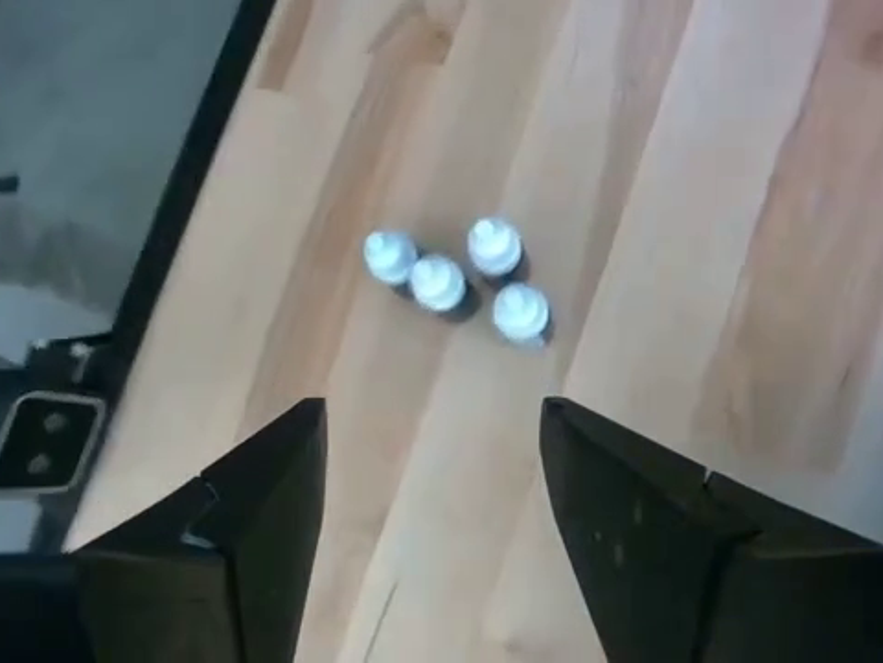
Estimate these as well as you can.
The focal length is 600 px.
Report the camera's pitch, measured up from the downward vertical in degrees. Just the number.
17

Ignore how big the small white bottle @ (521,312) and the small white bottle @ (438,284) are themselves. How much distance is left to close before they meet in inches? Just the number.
0.5

